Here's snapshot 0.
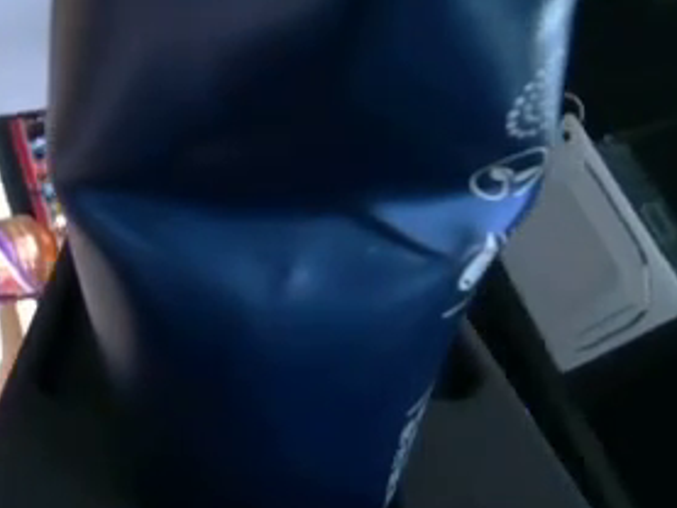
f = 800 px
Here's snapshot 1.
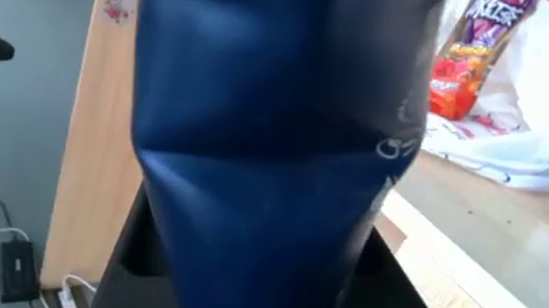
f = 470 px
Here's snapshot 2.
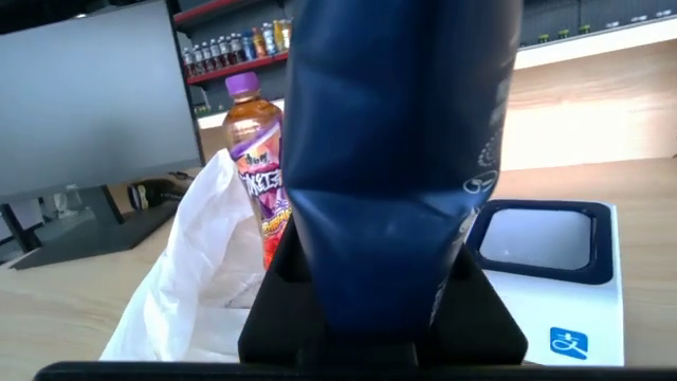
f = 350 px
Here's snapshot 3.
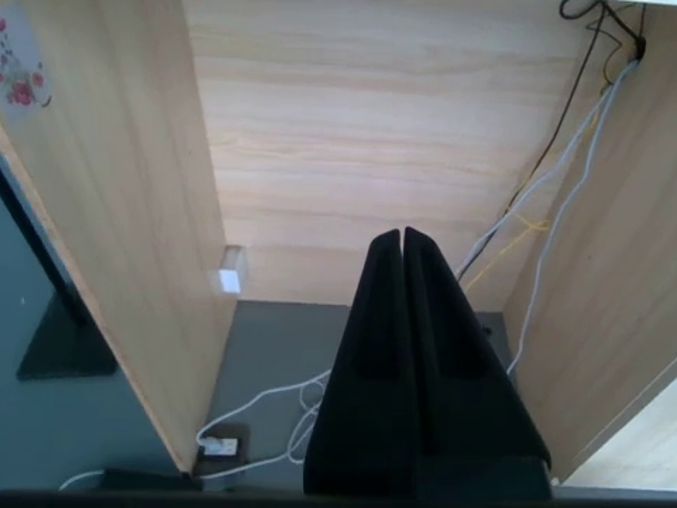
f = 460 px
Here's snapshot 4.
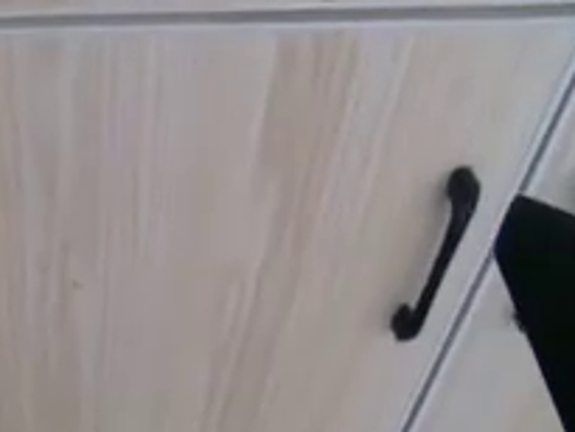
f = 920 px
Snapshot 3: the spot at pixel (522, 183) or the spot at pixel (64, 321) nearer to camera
spot at pixel (522, 183)
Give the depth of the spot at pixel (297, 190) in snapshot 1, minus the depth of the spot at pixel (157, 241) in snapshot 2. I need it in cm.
-56.7
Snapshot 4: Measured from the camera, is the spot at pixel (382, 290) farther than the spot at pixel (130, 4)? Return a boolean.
true
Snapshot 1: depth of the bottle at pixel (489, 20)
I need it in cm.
49.6
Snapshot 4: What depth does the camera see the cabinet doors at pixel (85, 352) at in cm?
55.2
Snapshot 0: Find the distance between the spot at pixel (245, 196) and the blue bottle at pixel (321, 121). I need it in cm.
0.8
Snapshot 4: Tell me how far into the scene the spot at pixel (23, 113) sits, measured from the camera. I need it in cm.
41.3
